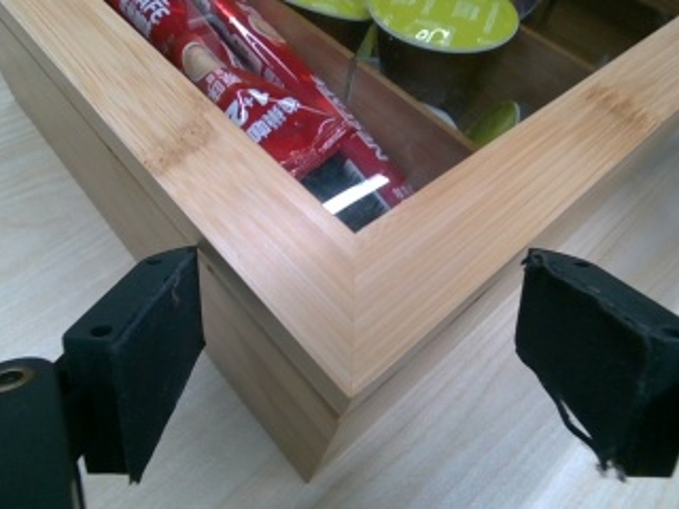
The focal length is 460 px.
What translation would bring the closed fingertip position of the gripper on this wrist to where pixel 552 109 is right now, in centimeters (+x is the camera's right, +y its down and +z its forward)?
(5.1, -4.6, 1.1)

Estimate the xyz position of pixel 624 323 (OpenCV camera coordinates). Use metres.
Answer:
(0.042, 0.010, 0.069)

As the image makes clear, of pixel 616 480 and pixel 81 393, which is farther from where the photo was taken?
pixel 616 480

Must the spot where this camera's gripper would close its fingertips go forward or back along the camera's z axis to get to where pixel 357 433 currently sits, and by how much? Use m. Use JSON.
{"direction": "forward", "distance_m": 0.025}

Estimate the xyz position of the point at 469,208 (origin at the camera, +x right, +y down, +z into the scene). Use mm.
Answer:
(28, -10, 101)

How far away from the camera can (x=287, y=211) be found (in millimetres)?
95

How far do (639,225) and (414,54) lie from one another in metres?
0.151

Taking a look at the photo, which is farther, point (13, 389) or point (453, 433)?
point (453, 433)

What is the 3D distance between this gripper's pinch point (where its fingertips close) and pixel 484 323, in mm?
92

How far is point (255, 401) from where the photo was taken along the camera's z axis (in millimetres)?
139

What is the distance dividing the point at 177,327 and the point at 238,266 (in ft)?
0.052

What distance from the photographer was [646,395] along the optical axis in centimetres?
6.7

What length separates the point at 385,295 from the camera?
0.283ft

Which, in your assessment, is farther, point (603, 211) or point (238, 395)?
point (603, 211)

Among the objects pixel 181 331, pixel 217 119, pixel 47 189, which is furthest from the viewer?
pixel 47 189

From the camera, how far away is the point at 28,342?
0.157 m

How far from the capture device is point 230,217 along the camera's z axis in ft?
0.301

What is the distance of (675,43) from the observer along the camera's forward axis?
0.503ft

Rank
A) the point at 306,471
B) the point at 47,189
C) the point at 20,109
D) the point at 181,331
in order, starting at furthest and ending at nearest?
the point at 20,109, the point at 47,189, the point at 306,471, the point at 181,331

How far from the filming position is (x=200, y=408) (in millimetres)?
153

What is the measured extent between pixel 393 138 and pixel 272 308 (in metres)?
0.087

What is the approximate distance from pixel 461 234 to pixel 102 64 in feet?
0.318

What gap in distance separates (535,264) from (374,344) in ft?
0.119

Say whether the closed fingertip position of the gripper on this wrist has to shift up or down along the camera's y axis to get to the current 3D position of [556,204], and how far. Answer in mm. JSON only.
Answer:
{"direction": "up", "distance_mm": 19}

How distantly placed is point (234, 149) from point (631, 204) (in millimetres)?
217

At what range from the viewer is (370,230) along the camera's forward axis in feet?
0.309

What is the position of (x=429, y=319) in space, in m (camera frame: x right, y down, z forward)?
(0.016, 0.012, 0.085)
